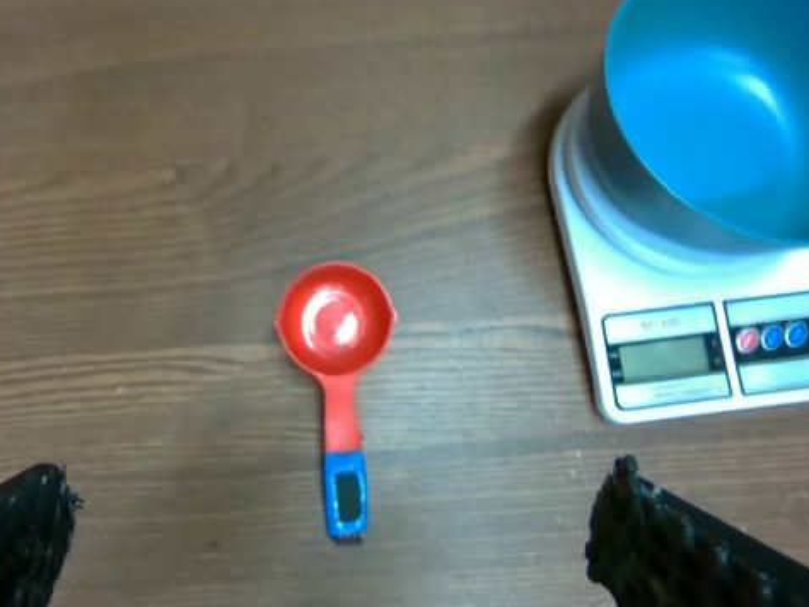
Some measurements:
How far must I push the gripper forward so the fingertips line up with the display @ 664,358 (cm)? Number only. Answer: 19.8
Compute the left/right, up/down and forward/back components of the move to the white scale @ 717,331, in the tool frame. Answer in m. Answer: right: 0.217, down: 0.083 and forward: 0.207
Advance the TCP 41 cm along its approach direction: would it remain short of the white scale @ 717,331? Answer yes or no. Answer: no
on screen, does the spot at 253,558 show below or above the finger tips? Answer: below
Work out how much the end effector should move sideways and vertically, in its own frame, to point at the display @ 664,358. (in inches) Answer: right: 7.3 and down: 3.8
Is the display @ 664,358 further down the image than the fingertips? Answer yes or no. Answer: no
